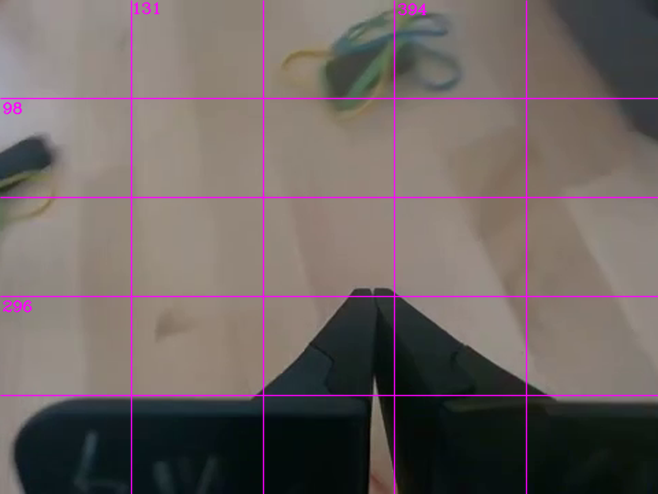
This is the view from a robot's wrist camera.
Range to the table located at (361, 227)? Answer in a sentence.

The table located at (361, 227) is at a depth of 25.3cm.

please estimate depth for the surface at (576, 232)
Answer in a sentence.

The depth of the surface at (576, 232) is 22.5cm.

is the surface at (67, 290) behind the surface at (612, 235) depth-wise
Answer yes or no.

Yes

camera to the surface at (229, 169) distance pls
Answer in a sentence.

The depth at the surface at (229, 169) is 28.8cm.

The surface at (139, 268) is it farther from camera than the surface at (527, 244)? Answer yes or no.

Yes

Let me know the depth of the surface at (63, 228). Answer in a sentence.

The camera is separated from the surface at (63, 228) by 30.0cm.

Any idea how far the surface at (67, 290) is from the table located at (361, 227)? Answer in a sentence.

The vector from the surface at (67, 290) to the table located at (361, 227) has a length of 19.1cm.

